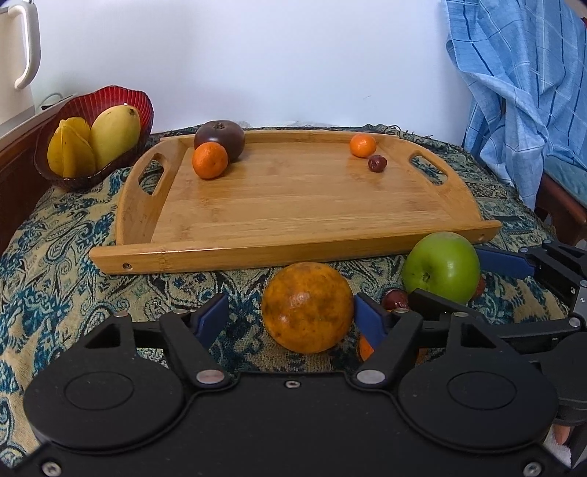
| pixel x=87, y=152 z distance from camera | 280mm |
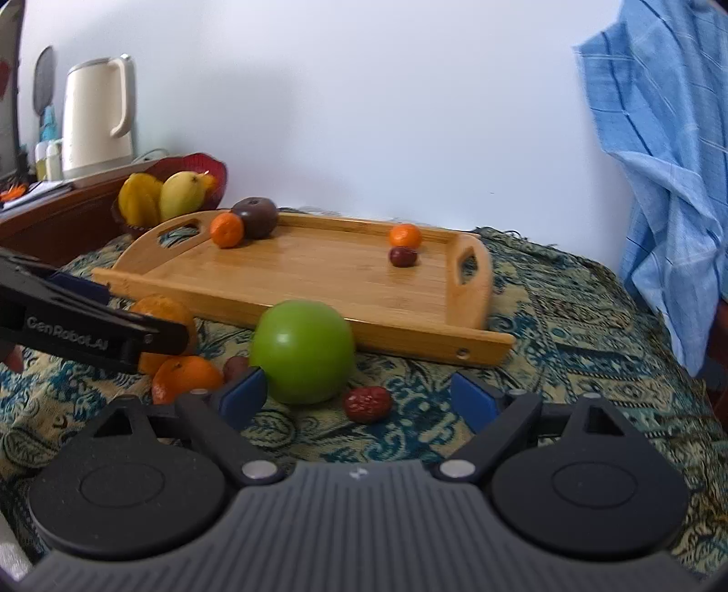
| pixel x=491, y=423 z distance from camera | 74mm |
